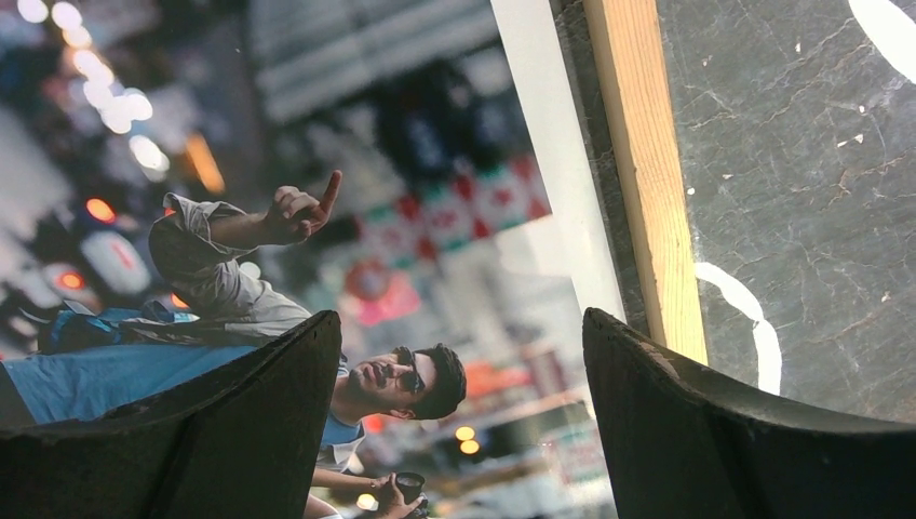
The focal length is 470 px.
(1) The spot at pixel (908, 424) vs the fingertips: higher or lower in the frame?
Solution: Lower.
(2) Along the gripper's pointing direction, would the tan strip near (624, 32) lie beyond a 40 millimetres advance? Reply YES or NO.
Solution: YES.
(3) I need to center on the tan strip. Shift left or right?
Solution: right
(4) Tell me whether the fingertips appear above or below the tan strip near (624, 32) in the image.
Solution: Below.
